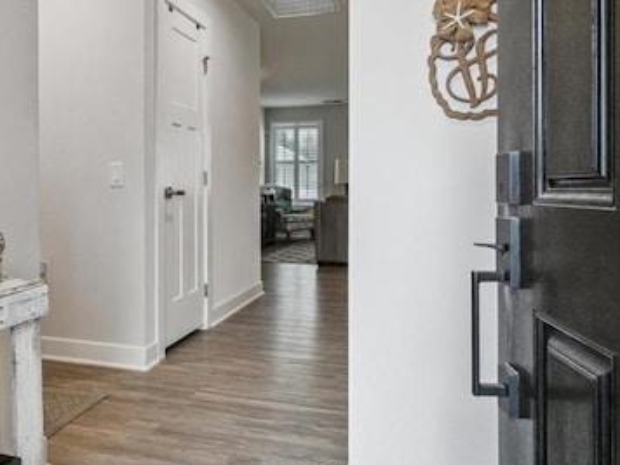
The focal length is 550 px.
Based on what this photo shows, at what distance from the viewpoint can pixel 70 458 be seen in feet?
6.92

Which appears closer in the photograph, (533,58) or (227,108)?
(533,58)

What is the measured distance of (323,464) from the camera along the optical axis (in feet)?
7.15

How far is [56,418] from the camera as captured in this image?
95.7 inches

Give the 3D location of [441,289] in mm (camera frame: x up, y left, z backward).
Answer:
(-172, -397, -1770)

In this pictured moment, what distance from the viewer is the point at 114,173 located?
309 centimetres

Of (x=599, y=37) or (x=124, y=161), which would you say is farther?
(x=124, y=161)

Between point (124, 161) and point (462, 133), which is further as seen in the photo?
point (124, 161)

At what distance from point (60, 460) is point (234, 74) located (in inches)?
132

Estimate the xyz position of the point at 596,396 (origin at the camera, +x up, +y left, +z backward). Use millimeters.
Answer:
(-169, -296, -627)

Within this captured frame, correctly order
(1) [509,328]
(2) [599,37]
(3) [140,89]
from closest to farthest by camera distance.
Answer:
1. (2) [599,37]
2. (1) [509,328]
3. (3) [140,89]

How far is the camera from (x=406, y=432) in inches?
72.3

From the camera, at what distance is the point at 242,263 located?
4827mm

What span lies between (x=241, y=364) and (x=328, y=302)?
180 centimetres

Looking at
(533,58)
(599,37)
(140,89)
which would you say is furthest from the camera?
(140,89)

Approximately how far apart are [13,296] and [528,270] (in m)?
1.25

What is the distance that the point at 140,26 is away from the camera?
2.98 meters

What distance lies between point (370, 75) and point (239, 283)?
127 inches

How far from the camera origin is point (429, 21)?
169cm

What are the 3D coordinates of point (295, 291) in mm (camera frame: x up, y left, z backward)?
(-562, 164, -5405)

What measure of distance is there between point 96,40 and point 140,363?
6.19ft

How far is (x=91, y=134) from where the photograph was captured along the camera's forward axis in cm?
310

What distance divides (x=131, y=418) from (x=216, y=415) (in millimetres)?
386
